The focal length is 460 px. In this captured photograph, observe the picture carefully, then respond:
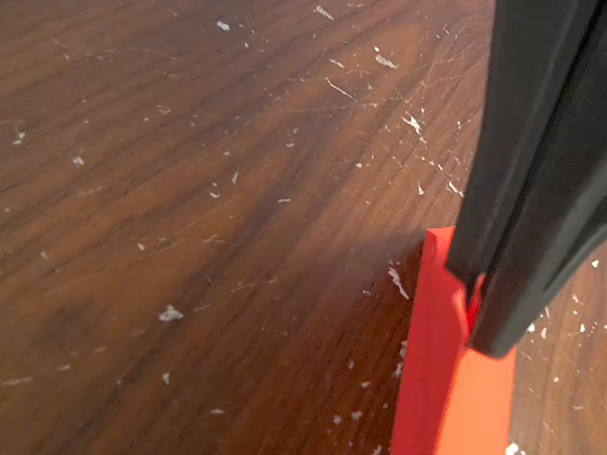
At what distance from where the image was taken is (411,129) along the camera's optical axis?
22.0 cm

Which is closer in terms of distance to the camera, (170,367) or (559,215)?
(559,215)

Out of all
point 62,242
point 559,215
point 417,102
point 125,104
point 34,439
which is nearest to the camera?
point 559,215

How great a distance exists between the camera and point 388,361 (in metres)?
0.155

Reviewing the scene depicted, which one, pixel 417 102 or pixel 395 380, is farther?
pixel 417 102

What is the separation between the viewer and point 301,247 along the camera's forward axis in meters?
0.166

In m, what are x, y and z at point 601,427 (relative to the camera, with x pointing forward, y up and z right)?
(0.174, -0.084, 0.132)

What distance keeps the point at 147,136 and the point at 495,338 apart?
5.13 inches

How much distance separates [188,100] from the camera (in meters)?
0.180

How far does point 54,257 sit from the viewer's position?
139 millimetres

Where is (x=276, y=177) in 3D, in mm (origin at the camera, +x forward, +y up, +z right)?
(177, 16, -8)

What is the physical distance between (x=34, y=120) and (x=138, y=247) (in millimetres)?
45

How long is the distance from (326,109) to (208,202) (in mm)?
70

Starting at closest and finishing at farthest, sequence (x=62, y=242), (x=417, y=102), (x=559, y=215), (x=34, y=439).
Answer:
1. (x=559, y=215)
2. (x=34, y=439)
3. (x=62, y=242)
4. (x=417, y=102)

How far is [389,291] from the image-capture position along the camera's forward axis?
16.9 cm

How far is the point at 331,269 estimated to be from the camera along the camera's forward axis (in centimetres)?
16.6

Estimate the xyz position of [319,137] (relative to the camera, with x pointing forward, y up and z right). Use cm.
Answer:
(19.4, 3.3, 0.8)

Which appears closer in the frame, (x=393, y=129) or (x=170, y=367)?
(x=170, y=367)

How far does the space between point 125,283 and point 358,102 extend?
12.4cm

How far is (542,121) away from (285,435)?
107mm

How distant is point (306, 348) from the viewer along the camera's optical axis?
148mm

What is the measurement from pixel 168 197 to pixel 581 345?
18.8 cm

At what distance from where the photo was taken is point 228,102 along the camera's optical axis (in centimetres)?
18.6
